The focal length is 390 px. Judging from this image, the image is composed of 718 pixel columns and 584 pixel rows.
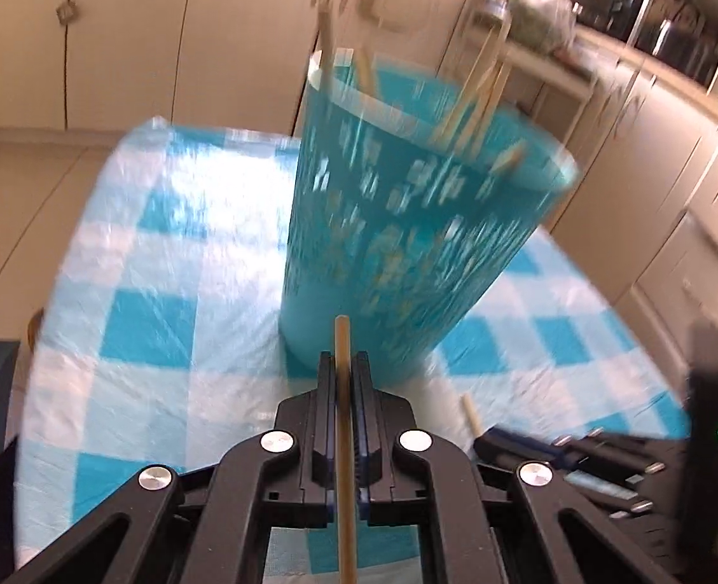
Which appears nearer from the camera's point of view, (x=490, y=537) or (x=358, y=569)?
(x=490, y=537)

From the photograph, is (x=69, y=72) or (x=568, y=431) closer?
(x=568, y=431)

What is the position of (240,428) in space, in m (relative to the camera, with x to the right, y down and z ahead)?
(-0.060, 0.072, 0.188)

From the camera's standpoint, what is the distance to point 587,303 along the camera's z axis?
37.3 cm

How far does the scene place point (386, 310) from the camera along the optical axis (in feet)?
0.575

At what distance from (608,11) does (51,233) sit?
71.07 inches

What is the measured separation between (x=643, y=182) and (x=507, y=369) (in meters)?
0.805

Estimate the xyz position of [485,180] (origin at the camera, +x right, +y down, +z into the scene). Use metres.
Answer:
(0.043, -0.037, 0.123)

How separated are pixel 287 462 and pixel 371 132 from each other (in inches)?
4.07

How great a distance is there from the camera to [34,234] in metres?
0.695

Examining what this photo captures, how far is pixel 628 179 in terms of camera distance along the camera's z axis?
2.573 ft

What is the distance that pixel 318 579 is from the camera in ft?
0.473

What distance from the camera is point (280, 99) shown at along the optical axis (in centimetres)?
99.6

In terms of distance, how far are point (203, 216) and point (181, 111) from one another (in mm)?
902

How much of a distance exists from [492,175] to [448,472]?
9.4cm

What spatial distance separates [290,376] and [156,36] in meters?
1.036

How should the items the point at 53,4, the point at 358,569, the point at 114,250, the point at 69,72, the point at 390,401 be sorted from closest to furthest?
the point at 390,401 < the point at 358,569 < the point at 114,250 < the point at 53,4 < the point at 69,72

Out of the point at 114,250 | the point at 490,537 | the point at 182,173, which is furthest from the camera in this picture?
the point at 182,173

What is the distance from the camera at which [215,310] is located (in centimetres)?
23.5

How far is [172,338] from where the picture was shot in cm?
20.9

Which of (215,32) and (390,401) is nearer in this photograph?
(390,401)

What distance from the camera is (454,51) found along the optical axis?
0.939m

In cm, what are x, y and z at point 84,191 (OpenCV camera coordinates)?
(-74.1, -26.0, 84.3)
